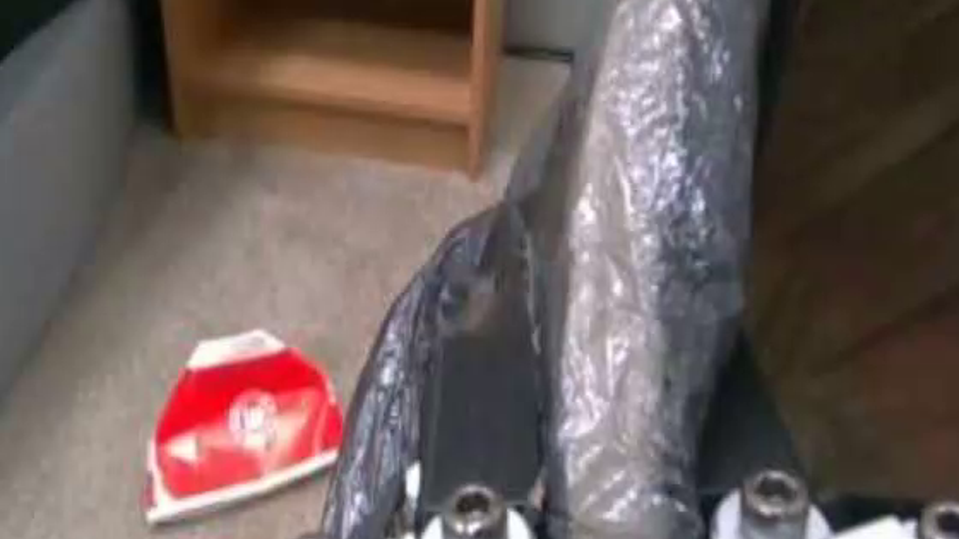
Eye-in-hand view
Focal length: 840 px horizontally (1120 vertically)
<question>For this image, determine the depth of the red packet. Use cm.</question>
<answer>about 68.3 cm</answer>
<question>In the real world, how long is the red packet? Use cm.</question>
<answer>about 14.6 cm</answer>
